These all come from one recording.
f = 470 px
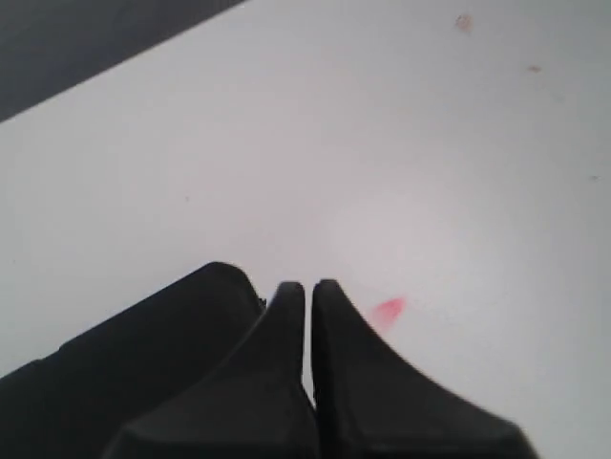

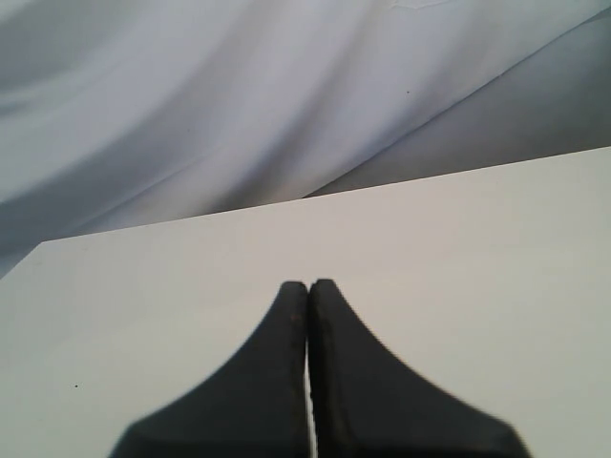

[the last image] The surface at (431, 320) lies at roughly 42 centimetres from the camera.
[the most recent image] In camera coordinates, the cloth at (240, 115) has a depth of 92 centimetres.
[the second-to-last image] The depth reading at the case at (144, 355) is 30 centimetres.
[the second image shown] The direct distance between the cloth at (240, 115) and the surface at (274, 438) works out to 90 centimetres.
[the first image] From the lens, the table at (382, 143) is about 36 centimetres away.
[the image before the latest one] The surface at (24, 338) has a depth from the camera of 31 centimetres.
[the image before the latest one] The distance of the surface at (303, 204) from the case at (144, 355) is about 15 centimetres.
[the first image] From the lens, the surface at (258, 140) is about 37 centimetres away.
